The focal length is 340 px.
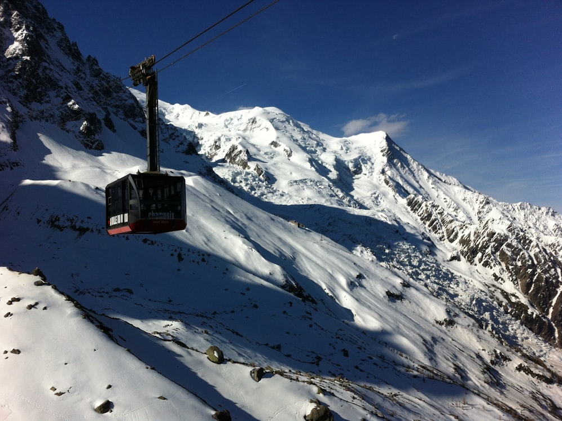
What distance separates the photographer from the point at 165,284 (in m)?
29.5

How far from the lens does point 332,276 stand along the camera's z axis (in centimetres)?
5608

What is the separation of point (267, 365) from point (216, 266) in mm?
17815

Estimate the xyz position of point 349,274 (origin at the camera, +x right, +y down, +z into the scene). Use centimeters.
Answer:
(1188, 1117, 5848)

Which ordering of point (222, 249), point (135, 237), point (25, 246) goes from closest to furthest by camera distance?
1. point (25, 246)
2. point (135, 237)
3. point (222, 249)

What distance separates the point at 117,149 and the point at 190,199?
33312mm

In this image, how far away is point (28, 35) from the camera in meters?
73.7

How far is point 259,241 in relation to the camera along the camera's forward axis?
176ft

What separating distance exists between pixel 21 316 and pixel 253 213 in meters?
52.3

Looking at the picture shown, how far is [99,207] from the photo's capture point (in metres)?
39.3

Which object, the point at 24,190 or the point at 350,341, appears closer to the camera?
the point at 350,341

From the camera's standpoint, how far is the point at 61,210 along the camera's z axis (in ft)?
118

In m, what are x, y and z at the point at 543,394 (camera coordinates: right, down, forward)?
(44.05, 30.96, 56.51)

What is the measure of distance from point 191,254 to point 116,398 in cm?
2657

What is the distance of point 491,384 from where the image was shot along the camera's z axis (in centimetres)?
4888

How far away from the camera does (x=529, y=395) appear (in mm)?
52679

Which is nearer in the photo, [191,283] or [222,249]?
[191,283]

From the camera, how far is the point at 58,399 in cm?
975

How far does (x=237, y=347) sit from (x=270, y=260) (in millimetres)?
28380

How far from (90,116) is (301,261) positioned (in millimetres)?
57881

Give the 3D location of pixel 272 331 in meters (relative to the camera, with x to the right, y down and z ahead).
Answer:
(-0.70, 9.71, 27.11)

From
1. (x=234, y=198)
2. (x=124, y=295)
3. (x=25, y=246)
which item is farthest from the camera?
(x=234, y=198)

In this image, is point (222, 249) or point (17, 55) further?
point (17, 55)
